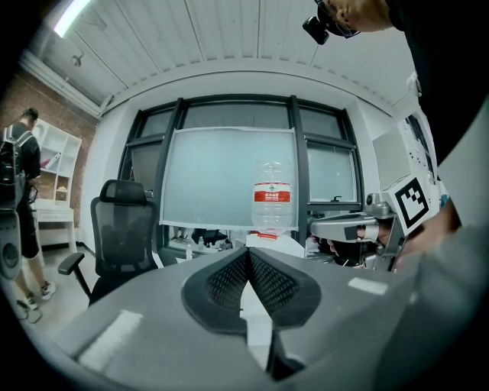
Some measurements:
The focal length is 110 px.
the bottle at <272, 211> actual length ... 15.9 inches
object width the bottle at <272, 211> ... 8.0 inches
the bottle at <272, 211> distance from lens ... 22.4 inches
